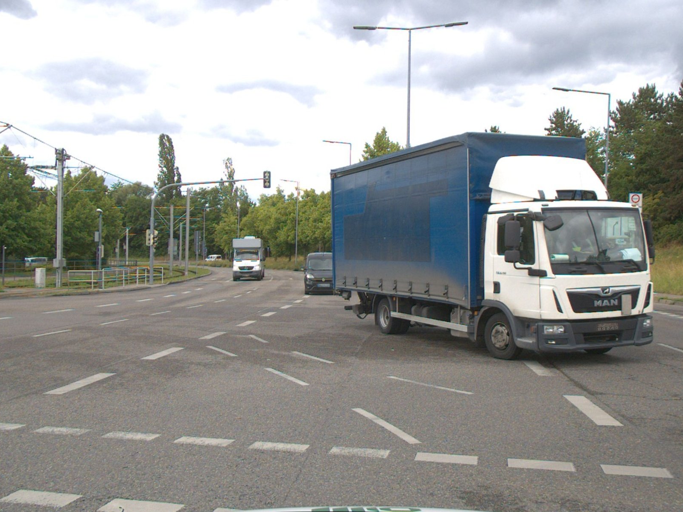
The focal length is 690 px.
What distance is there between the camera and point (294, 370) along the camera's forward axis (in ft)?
32.8

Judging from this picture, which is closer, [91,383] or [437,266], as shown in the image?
[91,383]

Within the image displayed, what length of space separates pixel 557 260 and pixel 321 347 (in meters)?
4.54

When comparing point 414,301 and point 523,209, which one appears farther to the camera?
point 414,301

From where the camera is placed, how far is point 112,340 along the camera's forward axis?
46.4 ft

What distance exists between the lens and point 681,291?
1185 inches

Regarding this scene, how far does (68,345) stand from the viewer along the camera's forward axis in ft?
43.1

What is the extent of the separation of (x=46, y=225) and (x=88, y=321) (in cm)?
4850

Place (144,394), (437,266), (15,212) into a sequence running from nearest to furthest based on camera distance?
(144,394)
(437,266)
(15,212)

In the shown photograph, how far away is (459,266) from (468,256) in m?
0.24

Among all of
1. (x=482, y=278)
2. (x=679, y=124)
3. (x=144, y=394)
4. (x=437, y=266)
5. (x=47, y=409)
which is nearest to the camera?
(x=47, y=409)

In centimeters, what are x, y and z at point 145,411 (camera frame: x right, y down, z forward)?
(-207, 156, 727)

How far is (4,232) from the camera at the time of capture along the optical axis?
5807cm

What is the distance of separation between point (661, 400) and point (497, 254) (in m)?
3.49

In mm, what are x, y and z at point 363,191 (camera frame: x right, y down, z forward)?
(502, -1412, 15764)

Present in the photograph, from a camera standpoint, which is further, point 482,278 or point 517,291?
point 482,278

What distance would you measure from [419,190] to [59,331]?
8.96m

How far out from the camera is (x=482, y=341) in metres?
11.7

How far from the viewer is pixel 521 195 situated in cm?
1132

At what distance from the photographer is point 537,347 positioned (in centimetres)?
1062

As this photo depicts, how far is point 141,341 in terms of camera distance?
13816 millimetres

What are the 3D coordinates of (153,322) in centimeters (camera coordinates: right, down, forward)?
(-504, 170, 1840)

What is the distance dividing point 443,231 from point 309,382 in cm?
455
